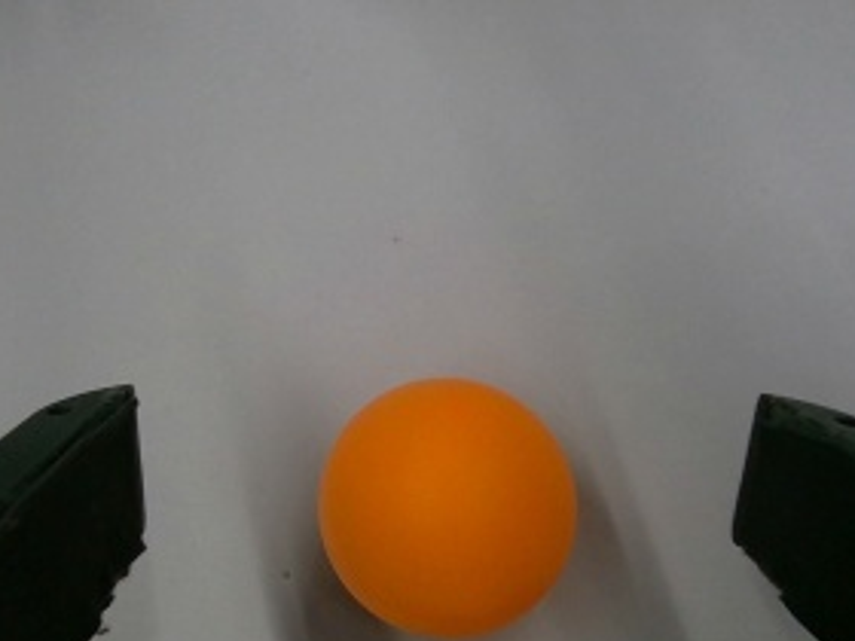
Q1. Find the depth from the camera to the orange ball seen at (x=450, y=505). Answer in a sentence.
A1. In camera coordinates, the orange ball seen at (x=450, y=505) has a depth of 8.9 cm.

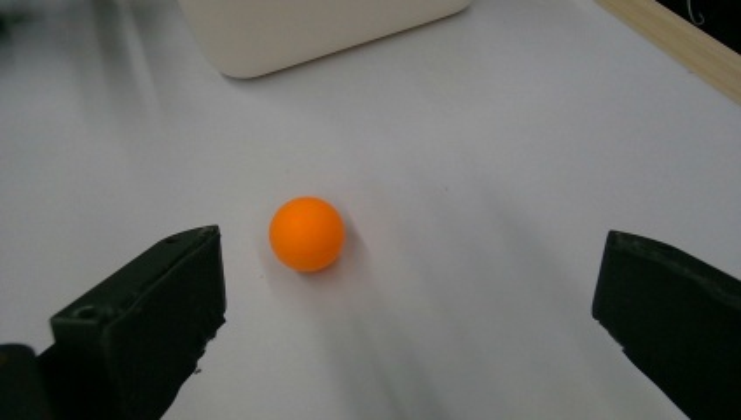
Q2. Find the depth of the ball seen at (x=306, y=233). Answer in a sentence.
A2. In camera coordinates, the ball seen at (x=306, y=233) has a depth of 18.8 cm.

